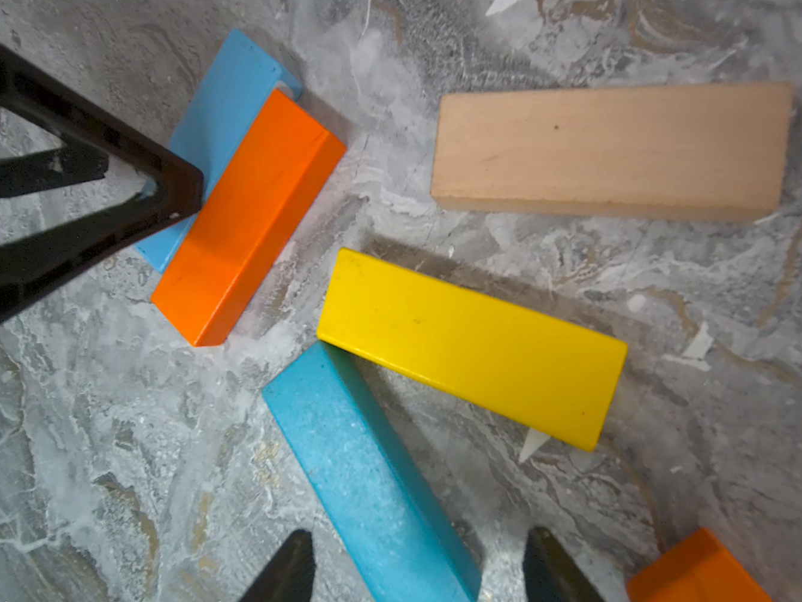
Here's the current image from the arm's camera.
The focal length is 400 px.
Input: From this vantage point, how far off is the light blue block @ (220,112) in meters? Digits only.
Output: 0.148
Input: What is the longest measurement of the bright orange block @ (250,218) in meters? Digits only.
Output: 0.088
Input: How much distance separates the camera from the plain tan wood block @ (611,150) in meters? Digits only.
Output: 0.110
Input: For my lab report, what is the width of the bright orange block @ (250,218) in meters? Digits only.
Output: 0.031
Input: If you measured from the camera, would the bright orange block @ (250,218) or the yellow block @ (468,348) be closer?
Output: yellow block
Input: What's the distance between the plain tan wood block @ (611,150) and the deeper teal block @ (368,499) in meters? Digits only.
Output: 0.120
